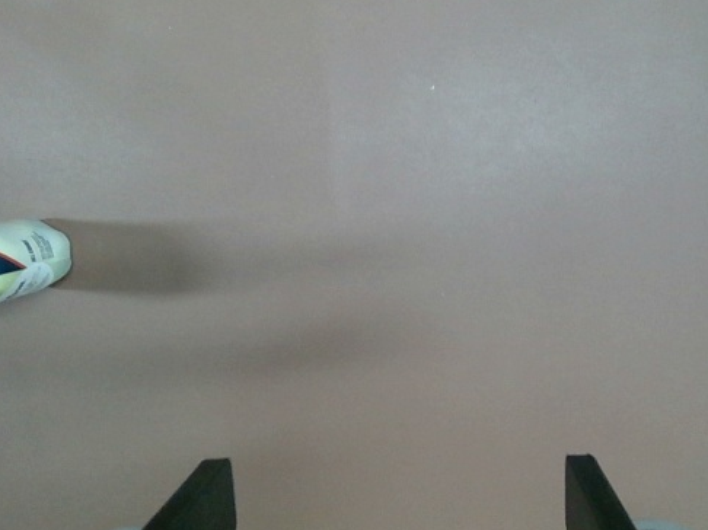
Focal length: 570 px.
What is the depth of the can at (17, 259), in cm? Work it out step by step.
Real size: about 6.9 cm
Edge pixels: (13, 222), (21, 294)
Size in pixels = sqrt((21 - 13)^2 + (294 - 222)^2) = 72 px
Distance = focal length * real size / size in pixels = 570 * 6.9 / 72 = 54.6 cm
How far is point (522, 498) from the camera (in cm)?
65.9
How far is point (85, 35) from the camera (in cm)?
56.8
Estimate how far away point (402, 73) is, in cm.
58.6
